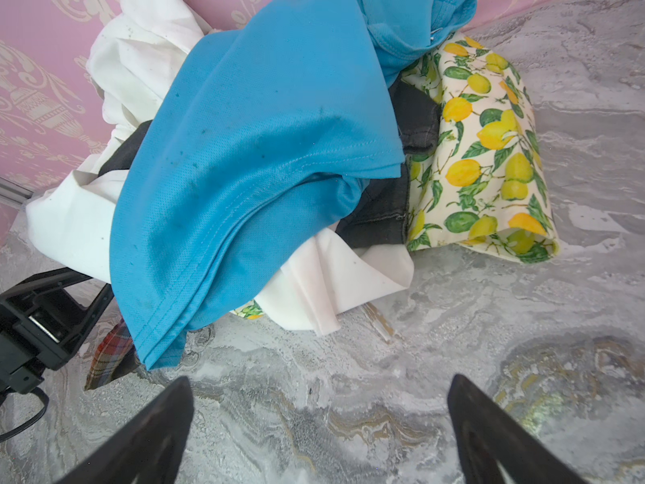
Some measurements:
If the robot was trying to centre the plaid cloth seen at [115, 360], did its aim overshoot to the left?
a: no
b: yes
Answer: a
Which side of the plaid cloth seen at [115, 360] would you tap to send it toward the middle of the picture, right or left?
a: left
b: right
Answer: a
